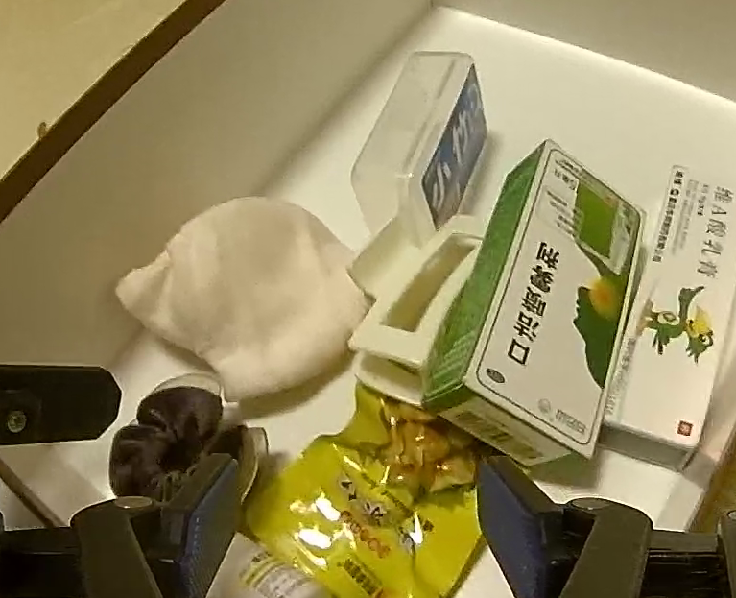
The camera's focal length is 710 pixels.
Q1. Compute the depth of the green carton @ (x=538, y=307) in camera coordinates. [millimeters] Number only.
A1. 239

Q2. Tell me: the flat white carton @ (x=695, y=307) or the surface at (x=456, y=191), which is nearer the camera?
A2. flat white carton @ (x=695, y=307)

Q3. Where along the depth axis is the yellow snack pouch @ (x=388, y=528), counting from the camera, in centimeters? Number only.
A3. 24.8

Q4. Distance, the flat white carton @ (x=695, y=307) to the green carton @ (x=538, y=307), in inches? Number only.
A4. 2.7

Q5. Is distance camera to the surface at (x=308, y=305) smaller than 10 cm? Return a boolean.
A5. false

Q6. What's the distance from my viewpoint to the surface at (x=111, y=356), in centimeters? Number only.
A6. 31.7

